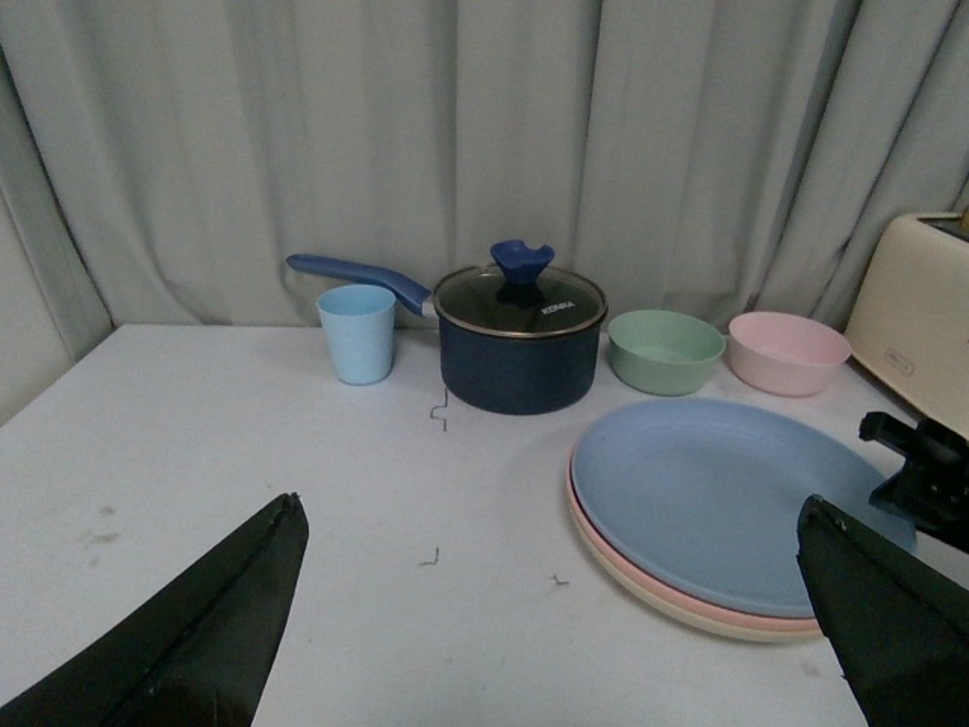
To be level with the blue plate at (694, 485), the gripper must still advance 11.4 inches.
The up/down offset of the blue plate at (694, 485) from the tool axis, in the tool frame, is 9.7 inches down.
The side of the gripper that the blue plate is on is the right.
